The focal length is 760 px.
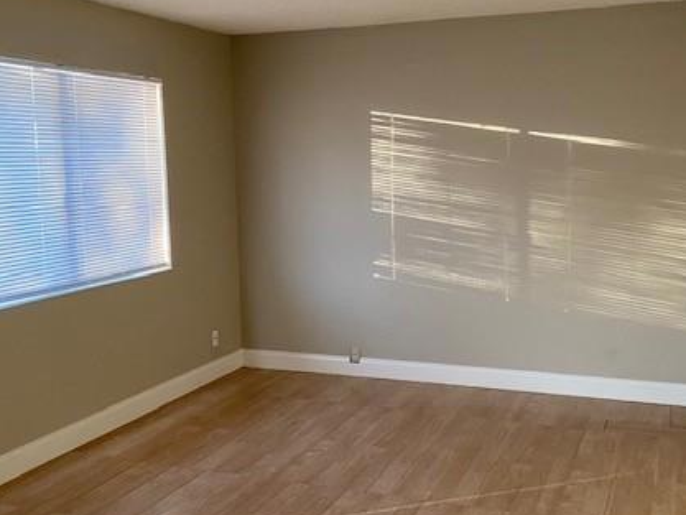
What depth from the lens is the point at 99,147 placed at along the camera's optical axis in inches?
175

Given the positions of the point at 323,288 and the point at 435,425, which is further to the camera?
the point at 323,288

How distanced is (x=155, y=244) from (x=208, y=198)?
2.02 ft

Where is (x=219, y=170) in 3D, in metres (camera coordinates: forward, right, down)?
(5.52, -0.88, -0.62)

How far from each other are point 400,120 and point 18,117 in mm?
2369

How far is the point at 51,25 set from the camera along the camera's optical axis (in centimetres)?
402

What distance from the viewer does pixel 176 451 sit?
4132mm

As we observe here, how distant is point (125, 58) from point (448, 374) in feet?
9.41

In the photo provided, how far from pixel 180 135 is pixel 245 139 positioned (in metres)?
0.68

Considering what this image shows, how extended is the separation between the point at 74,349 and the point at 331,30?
106 inches

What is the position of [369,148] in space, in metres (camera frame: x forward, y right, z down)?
(5.27, 0.19, -0.75)

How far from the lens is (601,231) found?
4654mm

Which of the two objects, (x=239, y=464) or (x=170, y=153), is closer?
(x=239, y=464)

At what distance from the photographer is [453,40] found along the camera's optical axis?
4938mm

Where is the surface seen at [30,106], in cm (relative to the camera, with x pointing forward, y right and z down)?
(395, -157, -76)

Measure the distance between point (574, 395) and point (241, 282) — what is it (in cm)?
256

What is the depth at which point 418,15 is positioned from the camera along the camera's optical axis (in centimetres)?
480

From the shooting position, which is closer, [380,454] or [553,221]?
[380,454]

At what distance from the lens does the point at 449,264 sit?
5100 mm

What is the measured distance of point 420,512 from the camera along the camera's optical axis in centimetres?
330

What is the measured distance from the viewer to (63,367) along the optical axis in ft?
13.6
